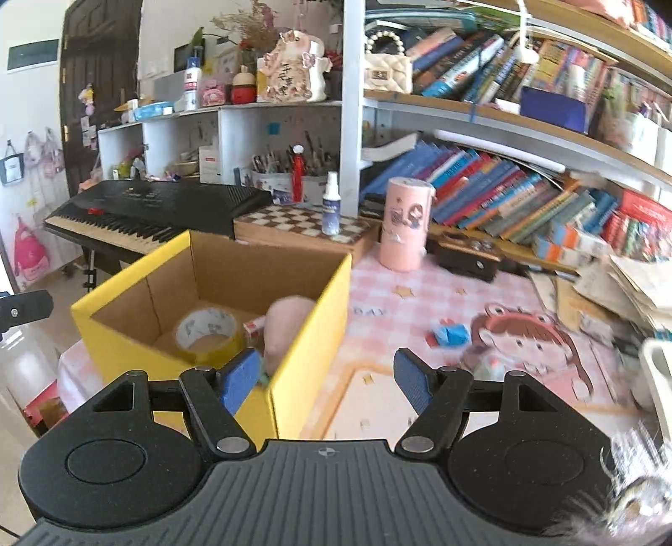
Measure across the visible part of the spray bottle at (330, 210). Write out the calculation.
Physical size: about 11.8 cm
Opposite edges: (330, 235), (331, 171)
Apparent size = sqrt((331 - 330)^2 + (235 - 171)^2) = 64 px
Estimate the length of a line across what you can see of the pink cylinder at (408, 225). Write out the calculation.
Physical size: about 8.1 cm
Opposite edges: (382, 221), (428, 229)
Apparent size = sqrt((428 - 382)^2 + (229 - 221)^2) = 47 px
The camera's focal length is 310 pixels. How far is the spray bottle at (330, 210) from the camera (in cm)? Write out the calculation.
Distance = focal length * physical size / apparent size = 310 * 11.8 / 64 = 57.2 cm
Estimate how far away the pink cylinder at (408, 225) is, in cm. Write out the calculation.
Distance = focal length * physical size / apparent size = 310 * 8.1 / 47 = 53.4 cm
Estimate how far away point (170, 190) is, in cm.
81.9
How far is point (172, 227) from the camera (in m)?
0.675
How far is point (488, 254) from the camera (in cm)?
52.2
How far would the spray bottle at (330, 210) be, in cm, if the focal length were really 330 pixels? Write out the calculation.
Distance = focal length * physical size / apparent size = 330 * 11.8 / 64 = 60.8 cm
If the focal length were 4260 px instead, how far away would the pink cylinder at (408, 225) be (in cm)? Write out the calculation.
Distance = focal length * physical size / apparent size = 4260 * 8.1 / 47 = 734.2 cm
